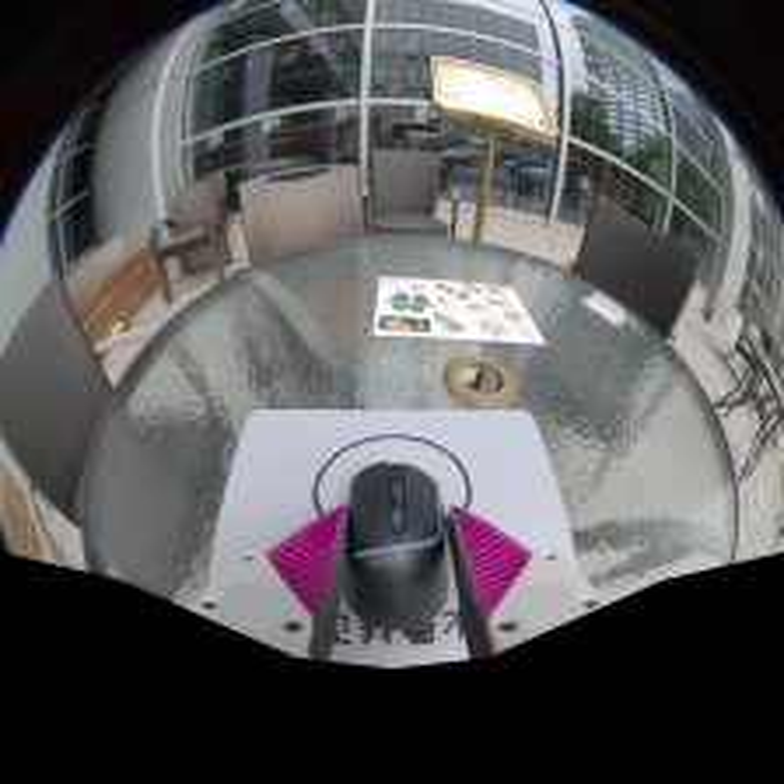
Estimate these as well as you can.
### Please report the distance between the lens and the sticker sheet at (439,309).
15.6 inches or so.

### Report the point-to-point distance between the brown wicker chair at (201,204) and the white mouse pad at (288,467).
That's roughly 110.5 inches.

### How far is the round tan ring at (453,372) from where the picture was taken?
It's about 12.1 inches away.

